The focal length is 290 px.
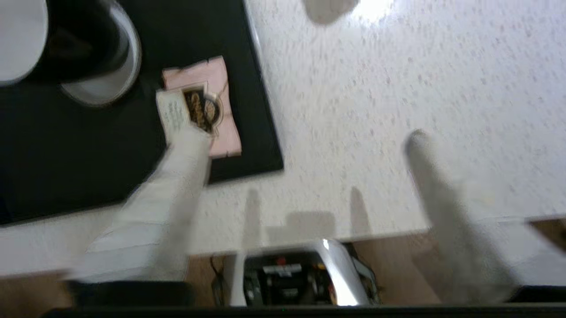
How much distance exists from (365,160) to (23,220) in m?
0.410

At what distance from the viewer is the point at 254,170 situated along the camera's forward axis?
27.9 cm

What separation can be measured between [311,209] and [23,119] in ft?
1.136

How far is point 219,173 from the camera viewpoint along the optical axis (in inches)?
11.34

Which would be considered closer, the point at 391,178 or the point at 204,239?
the point at 391,178

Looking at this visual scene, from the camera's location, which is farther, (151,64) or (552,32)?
(151,64)

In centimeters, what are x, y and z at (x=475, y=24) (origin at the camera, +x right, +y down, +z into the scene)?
(15.1, -10.7, 22.3)

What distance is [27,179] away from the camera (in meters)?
0.343

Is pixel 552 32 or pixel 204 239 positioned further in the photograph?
pixel 204 239

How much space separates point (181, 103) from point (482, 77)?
265mm

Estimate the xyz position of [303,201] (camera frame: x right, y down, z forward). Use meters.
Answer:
(0.018, 0.040, 0.279)

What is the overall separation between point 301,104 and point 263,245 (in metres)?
0.149

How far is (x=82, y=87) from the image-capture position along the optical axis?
29.2 centimetres

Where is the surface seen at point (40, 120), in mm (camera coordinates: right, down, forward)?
(-280, -46, 323)

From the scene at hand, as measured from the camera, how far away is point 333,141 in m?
0.263

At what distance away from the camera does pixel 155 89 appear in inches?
11.30

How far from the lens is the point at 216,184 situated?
29.6 cm

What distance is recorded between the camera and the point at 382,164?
0.842ft

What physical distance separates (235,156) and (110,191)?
0.521ft

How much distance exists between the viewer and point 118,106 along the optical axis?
0.300 metres

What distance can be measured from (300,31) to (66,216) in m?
0.349
